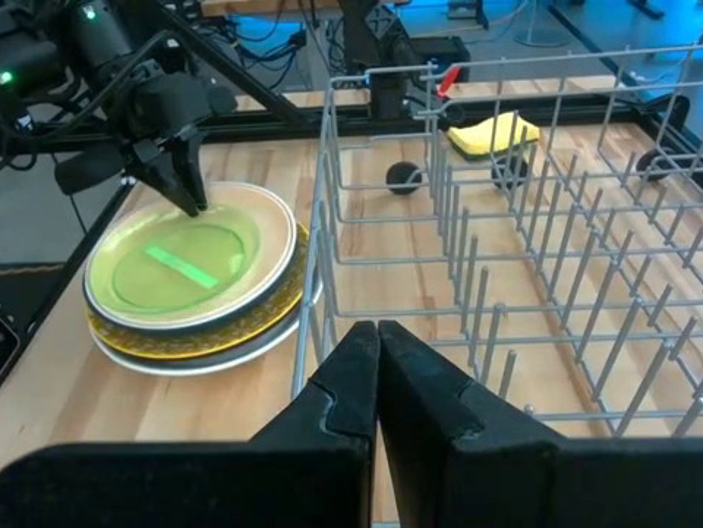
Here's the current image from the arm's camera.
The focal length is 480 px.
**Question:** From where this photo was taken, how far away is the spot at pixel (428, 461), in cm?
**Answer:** Approx. 6.7 cm.

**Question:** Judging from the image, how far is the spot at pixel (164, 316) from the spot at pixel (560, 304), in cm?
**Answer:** Approx. 35.2 cm.

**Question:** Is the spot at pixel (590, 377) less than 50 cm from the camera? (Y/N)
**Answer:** Y.

